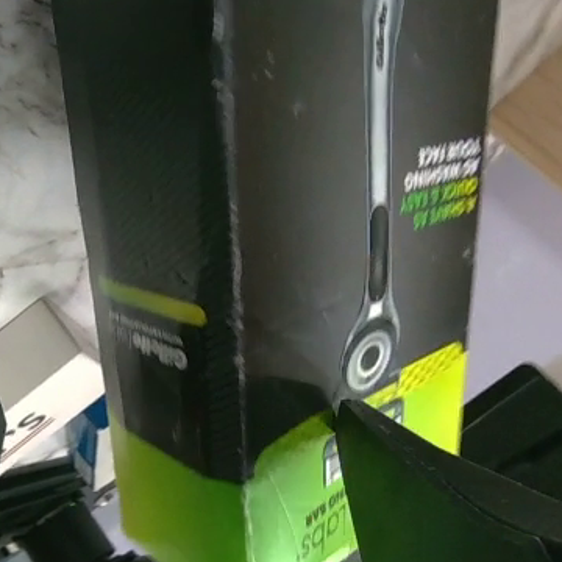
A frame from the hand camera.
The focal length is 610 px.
Should the end effector go left or right so it's aligned with the box at [277, 114]?
Answer:
My answer: right.
Along the gripper's forward direction, how far do the fingertips have left to the box at [277, 114]?
Answer:
0.021 m.
